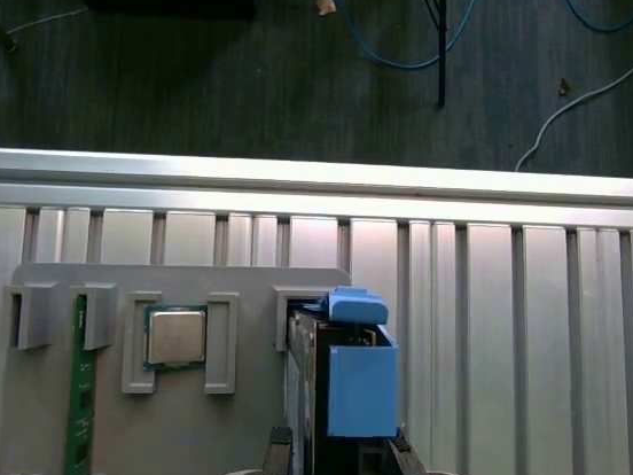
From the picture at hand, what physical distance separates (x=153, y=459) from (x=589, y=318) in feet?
0.971

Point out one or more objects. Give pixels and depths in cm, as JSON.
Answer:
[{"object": "disk", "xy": [360, 382], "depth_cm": 12.5}, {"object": "green memory stick", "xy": [83, 404], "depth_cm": 24.8}, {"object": "processor chip", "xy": [177, 337], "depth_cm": 26.2}]

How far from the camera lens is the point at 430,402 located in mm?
289

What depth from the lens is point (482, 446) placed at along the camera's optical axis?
0.947ft

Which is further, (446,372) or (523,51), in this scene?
(523,51)

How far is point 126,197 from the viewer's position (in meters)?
0.287

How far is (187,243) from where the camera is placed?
0.939ft

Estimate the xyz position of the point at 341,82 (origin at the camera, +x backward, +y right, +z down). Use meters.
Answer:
(-1.182, 0.063, -0.401)

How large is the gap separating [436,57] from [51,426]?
48.18 inches

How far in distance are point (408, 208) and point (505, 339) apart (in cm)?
10.8

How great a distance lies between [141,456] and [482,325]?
0.747 feet

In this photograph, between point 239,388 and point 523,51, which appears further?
point 523,51

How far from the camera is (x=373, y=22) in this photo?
3.980 feet

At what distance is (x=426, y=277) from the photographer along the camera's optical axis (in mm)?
300

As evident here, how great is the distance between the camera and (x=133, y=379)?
0.845 ft

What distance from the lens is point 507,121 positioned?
121.9 cm

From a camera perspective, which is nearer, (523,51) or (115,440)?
(115,440)

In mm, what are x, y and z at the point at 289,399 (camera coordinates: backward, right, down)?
(-243, -15, 88)
